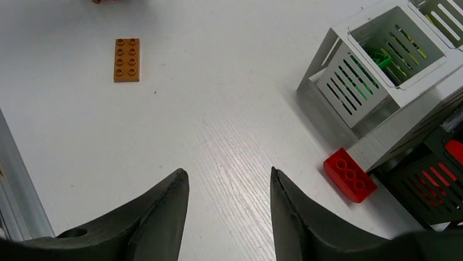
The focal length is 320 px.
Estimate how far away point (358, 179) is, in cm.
38.5
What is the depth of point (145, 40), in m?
0.45
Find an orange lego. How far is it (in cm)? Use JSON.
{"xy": [127, 47], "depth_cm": 42.9}
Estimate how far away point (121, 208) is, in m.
0.10
